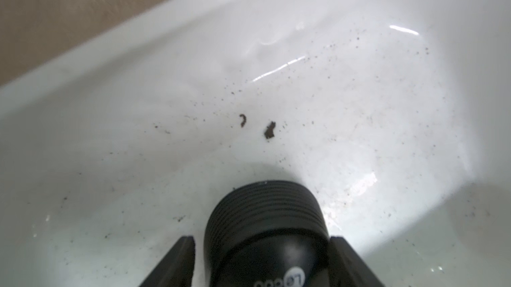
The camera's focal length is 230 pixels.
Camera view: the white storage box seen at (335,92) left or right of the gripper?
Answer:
Right.
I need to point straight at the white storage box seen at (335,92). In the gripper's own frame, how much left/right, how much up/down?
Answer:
Right 0.035 m and up 0.050 m.
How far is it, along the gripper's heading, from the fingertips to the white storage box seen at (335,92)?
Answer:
0.041 m.
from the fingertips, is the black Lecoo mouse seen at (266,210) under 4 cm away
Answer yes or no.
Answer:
Yes.
